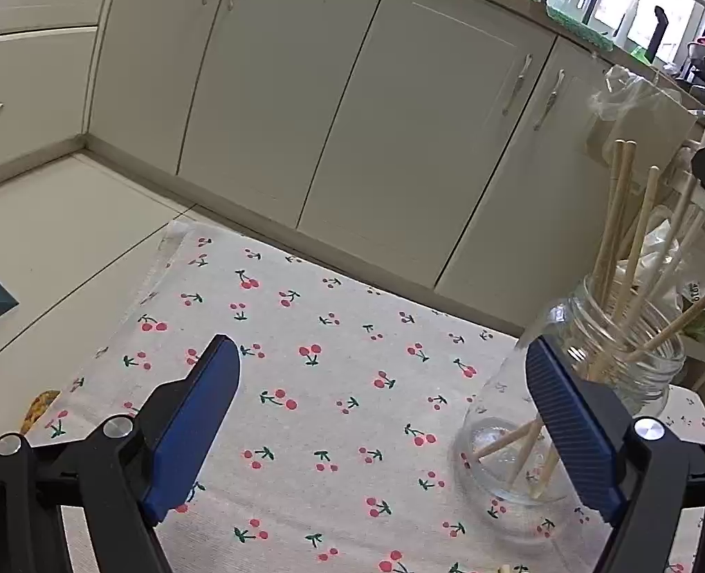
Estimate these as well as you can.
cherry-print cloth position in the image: (315,331)
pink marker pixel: no pink marker in view
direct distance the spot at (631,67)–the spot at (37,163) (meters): 1.537
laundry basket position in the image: can't see any laundry basket
